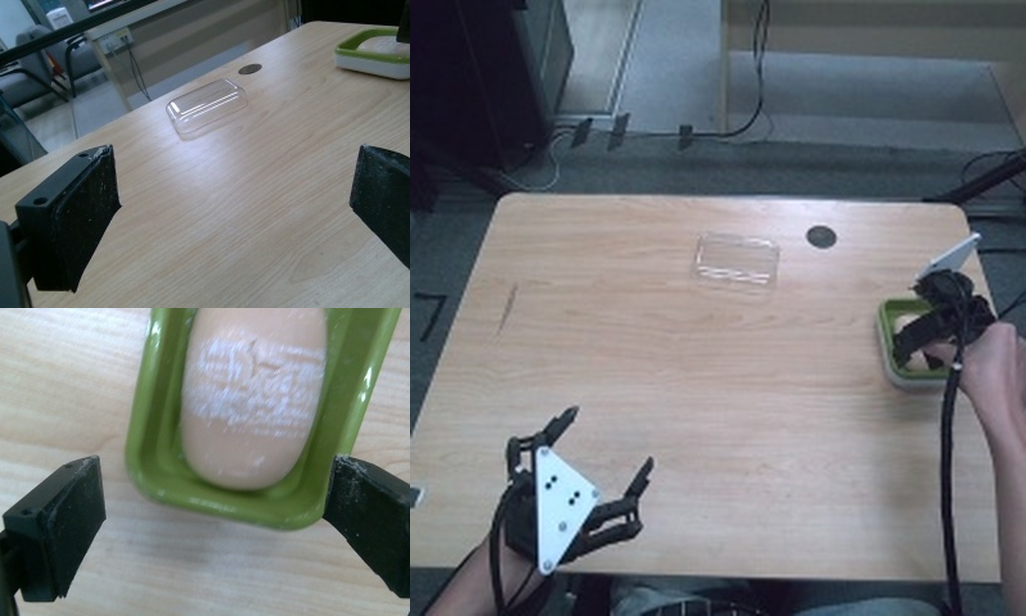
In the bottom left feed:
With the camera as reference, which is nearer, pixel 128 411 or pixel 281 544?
pixel 128 411

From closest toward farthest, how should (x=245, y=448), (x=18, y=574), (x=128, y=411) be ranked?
1. (x=18, y=574)
2. (x=245, y=448)
3. (x=128, y=411)

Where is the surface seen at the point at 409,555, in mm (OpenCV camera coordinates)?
(49, 22, 67)

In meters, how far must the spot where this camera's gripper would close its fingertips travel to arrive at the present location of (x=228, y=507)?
0.013

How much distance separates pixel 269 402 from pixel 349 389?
0.041m

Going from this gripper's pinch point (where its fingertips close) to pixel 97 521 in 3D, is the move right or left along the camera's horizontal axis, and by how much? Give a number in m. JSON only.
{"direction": "left", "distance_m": 0.043}

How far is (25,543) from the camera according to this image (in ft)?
0.202

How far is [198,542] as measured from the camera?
6.36 inches

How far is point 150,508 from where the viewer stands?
15.5 cm

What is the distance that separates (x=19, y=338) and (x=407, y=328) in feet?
0.640

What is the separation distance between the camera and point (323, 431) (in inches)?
5.18

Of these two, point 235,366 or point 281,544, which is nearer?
point 235,366

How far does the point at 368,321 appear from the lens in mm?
120

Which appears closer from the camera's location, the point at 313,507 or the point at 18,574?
the point at 18,574

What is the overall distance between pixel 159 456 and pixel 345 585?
5.48 inches

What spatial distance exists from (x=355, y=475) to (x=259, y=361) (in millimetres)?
53

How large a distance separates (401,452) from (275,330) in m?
0.104

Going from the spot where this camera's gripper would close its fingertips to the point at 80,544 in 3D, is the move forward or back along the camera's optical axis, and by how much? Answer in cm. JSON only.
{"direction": "back", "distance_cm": 3.3}

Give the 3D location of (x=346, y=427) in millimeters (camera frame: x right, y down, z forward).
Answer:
(60, -14, 119)

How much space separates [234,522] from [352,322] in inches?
4.59

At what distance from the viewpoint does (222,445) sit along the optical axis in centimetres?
11.4

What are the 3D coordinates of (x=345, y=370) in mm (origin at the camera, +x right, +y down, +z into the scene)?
(64, -42, 128)

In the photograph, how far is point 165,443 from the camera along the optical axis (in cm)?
12.8

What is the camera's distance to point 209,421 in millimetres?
112

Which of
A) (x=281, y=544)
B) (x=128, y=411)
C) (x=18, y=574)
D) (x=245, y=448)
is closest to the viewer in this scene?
(x=18, y=574)

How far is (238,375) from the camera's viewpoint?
10.7 centimetres

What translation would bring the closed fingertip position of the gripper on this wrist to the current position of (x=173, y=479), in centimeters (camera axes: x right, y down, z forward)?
(-2.0, 0.1, 0.8)
